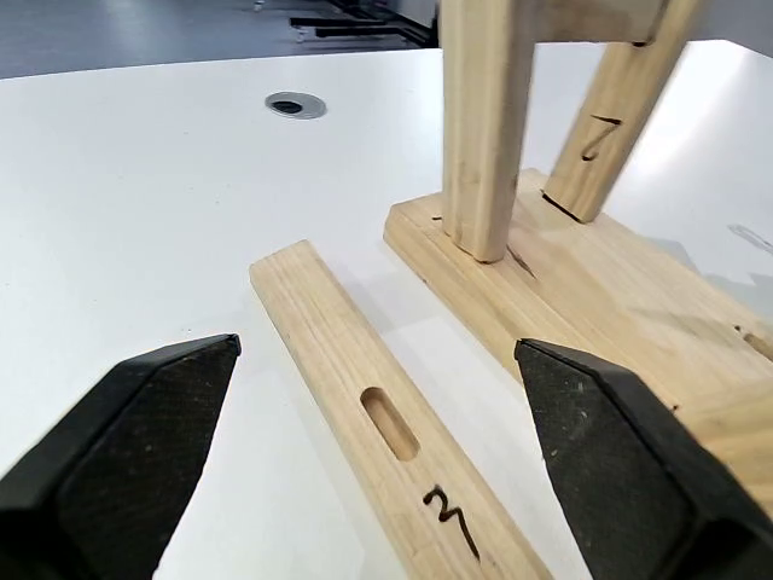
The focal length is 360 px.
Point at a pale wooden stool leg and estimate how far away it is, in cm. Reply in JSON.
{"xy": [632, 75], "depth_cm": 18.7}
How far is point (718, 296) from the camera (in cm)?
20.4
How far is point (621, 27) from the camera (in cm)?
16.1
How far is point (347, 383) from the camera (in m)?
0.144
